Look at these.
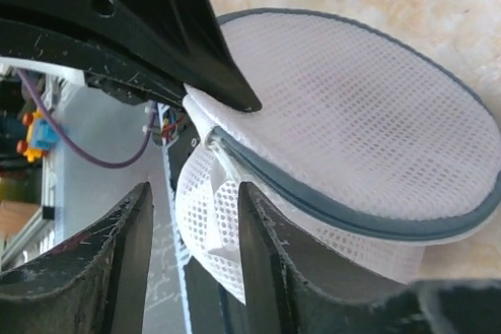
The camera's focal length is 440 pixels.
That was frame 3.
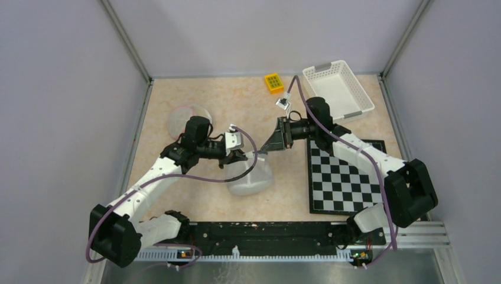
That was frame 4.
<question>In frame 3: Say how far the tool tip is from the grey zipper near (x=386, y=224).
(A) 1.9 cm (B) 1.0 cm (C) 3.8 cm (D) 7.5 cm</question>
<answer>(D) 7.5 cm</answer>
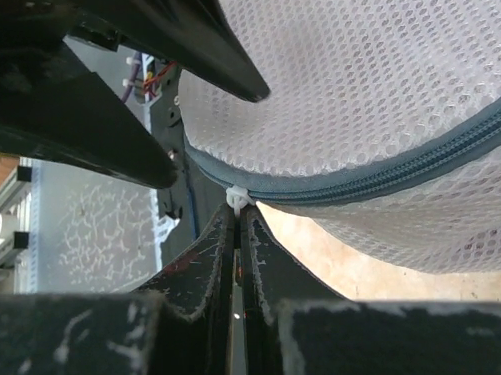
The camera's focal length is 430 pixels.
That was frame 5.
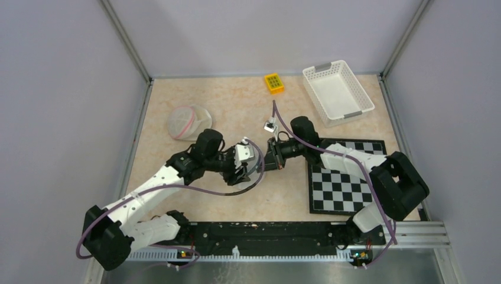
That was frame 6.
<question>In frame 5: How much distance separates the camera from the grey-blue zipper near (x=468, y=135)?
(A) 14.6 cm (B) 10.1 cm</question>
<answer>(B) 10.1 cm</answer>
